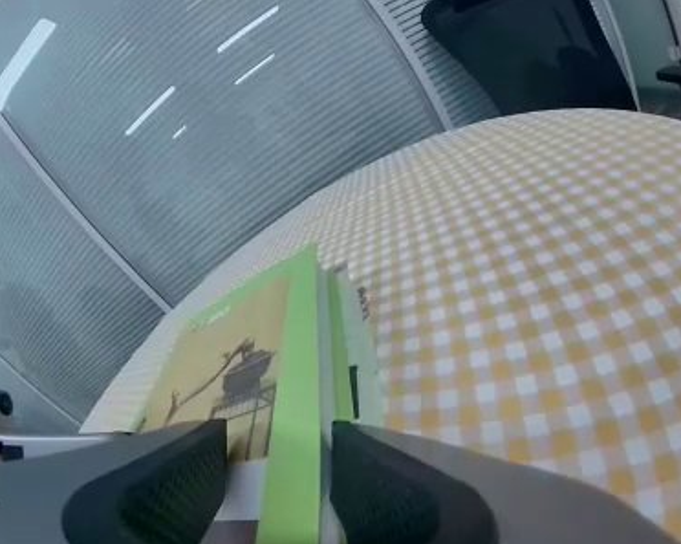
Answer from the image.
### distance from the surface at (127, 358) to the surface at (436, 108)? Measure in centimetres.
Measured in 3D, the distance from the surface at (127, 358) to the surface at (436, 108) is 143.5 cm.

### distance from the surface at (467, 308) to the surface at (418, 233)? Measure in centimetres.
Measured in 3D, the distance from the surface at (467, 308) to the surface at (418, 233) is 12.0 cm.

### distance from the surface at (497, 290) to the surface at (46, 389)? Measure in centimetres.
Measured in 3D, the distance from the surface at (497, 290) to the surface at (46, 389) is 183.0 cm.

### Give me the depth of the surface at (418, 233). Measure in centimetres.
From the viewpoint of this photo, the surface at (418, 233) is 28.3 cm away.

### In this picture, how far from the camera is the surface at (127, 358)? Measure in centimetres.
The surface at (127, 358) sits 88.4 cm from the camera.

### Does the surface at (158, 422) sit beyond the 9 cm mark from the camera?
yep

